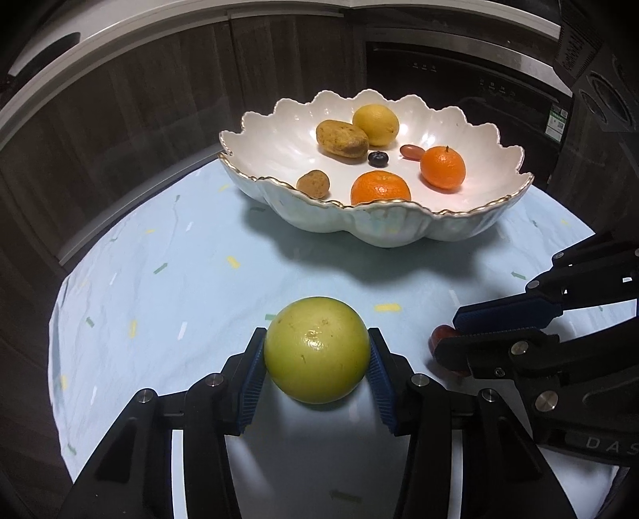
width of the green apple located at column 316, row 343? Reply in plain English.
Just about 4.2 cm.
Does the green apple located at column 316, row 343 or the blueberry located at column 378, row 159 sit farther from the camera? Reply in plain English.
That's the blueberry.
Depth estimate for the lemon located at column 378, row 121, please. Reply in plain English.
23.5 cm.
